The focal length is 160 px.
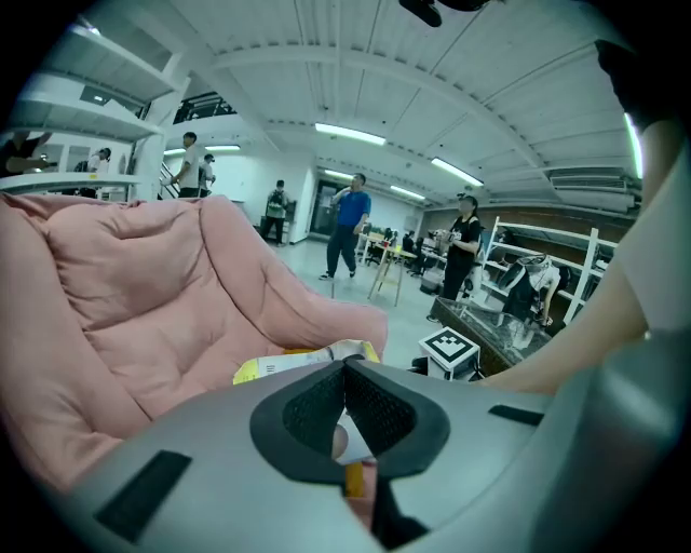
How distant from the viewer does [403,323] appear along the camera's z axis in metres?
1.804

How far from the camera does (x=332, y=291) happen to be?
2220mm

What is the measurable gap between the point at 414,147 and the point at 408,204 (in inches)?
96.96

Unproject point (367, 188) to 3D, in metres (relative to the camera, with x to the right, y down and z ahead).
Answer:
(0.774, -3.017, 4.961)

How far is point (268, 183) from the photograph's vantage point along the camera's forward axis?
13.318 ft

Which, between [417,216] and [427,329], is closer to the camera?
[427,329]

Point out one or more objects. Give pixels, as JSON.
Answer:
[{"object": "book", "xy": [309, 362]}]

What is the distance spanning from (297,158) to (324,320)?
5157mm

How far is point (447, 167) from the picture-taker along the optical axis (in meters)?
2.482

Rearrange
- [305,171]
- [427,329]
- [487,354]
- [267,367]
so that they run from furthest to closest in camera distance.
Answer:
1. [305,171]
2. [427,329]
3. [487,354]
4. [267,367]

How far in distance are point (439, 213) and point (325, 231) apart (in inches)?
173.00

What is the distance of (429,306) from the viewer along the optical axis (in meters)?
2.532

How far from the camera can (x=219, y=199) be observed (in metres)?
0.417

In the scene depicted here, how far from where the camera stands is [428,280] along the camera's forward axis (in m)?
3.232

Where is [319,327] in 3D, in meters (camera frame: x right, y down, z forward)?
(-0.072, 0.139, 0.456)

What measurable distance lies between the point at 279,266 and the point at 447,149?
3877 mm

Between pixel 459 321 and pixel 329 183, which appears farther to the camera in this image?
pixel 329 183

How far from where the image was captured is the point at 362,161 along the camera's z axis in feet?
13.611
